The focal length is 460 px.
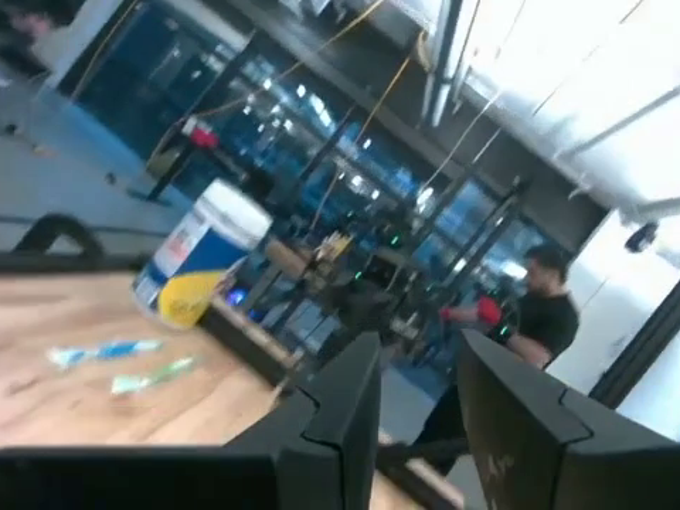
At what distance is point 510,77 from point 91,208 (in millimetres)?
3456

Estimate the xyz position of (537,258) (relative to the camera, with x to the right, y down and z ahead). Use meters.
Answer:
(0.897, 0.016, 2.006)

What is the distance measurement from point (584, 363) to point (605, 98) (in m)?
2.354

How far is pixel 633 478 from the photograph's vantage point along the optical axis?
42 millimetres

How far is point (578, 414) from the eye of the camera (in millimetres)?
62

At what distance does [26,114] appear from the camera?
4.267m

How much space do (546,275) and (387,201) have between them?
8.476 ft

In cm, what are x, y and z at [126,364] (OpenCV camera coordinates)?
(-24.0, 12.5, 53.9)

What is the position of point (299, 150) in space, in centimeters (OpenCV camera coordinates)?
(-38.7, -102.7, 458.9)

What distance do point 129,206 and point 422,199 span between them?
2609 millimetres

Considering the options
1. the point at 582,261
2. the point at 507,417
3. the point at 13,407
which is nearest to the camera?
the point at 507,417

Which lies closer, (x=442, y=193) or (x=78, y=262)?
(x=78, y=262)

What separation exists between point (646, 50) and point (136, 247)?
362.2 centimetres

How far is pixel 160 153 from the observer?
189.67 inches

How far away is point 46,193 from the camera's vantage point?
10.329 ft

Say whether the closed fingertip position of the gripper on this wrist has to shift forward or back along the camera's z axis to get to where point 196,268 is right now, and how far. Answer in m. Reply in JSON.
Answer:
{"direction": "forward", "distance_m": 0.532}

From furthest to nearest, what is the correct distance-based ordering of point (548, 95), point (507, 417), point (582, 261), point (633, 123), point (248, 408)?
point (582, 261)
point (548, 95)
point (633, 123)
point (248, 408)
point (507, 417)

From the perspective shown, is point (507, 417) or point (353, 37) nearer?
point (507, 417)

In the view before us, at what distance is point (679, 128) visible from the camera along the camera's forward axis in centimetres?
302.4

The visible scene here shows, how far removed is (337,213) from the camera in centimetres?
451.4

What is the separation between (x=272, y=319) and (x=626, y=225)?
11.083ft

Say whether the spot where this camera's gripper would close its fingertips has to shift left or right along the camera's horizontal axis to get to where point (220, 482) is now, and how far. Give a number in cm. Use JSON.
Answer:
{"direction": "left", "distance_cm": 2.9}

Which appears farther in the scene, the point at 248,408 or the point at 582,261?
the point at 582,261

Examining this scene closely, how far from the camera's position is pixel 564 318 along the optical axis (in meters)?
1.936

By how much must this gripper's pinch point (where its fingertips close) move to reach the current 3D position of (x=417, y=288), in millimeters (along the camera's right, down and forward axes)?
(94, 28, 555)

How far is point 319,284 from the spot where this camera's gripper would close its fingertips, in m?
0.518

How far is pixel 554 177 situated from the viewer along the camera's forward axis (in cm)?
428.6
